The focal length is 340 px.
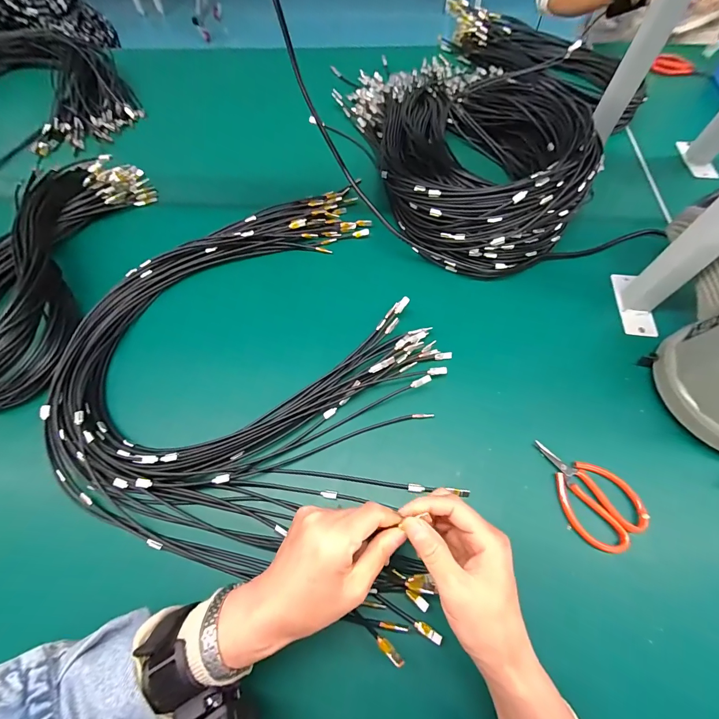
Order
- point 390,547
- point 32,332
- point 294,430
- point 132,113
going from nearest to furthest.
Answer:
1. point 390,547
2. point 294,430
3. point 32,332
4. point 132,113

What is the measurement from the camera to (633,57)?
501 mm

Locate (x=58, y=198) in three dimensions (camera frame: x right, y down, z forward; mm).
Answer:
(-492, -263, 558)

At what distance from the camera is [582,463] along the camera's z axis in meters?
0.367

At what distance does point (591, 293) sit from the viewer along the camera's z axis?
19.07 inches

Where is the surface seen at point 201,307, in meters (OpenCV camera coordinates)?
(-0.240, -0.079, 0.520)

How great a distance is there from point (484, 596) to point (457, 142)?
708 millimetres

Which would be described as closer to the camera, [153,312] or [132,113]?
[153,312]

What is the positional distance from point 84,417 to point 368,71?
932mm

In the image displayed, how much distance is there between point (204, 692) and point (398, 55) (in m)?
1.126

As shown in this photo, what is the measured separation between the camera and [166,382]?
1.604 feet

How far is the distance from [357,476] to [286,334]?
0.314 m

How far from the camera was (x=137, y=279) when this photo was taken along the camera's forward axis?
1.617 ft

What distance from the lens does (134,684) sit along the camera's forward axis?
0.230 metres

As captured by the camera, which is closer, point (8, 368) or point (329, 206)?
point (8, 368)

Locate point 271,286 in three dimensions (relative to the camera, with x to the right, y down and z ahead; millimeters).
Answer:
(-147, -122, 573)

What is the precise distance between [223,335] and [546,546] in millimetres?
511

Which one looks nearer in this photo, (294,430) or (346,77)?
(294,430)

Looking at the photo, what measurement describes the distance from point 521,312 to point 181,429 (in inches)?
20.47

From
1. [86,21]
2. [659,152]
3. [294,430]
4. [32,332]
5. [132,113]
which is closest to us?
[294,430]

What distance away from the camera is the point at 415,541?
0.805ft

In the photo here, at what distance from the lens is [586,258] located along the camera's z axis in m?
0.501

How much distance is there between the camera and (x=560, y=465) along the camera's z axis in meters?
0.366
